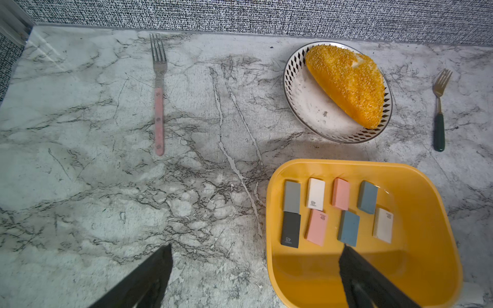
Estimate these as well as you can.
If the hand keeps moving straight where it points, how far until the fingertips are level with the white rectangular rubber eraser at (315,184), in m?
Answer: approx. 0.162 m
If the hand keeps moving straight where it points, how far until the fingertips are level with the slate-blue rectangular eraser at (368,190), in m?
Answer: approx. 0.163 m
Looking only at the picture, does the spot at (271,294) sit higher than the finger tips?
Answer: no
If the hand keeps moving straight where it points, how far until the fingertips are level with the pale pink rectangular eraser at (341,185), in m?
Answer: approx. 0.164 m
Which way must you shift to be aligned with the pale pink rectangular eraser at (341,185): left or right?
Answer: right
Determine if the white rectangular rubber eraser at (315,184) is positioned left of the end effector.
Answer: no
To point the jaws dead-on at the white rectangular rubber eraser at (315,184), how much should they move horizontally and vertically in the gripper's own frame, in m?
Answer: right 0.101 m, then down 0.070 m
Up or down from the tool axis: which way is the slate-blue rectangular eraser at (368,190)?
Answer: down
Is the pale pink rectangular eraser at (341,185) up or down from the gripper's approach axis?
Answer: down
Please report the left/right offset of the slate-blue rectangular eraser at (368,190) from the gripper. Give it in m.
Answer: right 0.189 m
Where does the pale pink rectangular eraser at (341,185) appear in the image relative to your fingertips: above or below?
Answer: above
